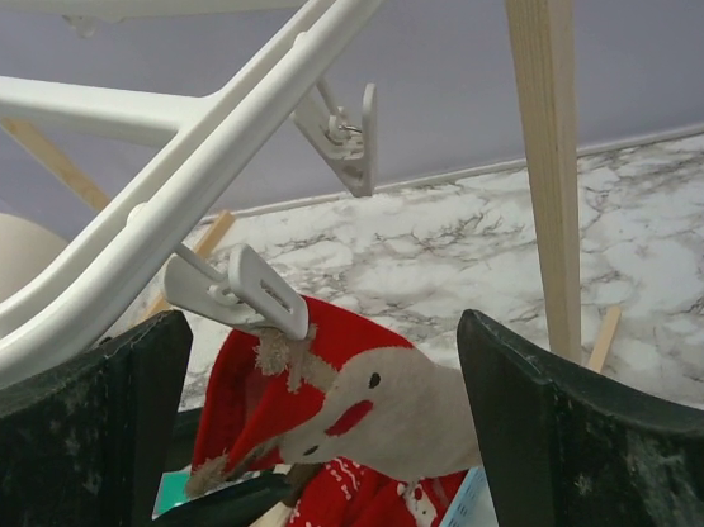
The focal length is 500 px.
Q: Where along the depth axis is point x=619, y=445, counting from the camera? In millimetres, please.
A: 63 mm
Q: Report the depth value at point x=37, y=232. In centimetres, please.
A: 69.2 cm
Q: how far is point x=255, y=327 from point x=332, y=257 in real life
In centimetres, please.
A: 55.1 cm
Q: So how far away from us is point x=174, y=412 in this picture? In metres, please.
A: 0.133 m
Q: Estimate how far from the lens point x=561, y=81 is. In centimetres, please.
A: 16.1 cm
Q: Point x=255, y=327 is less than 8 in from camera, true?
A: Yep
